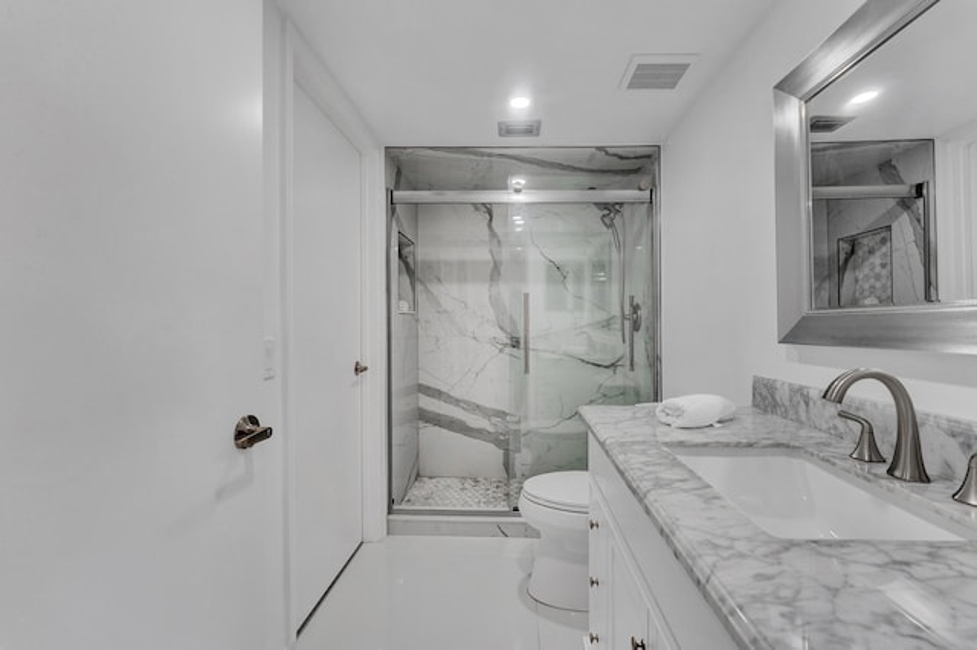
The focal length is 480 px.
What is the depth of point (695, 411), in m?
1.317
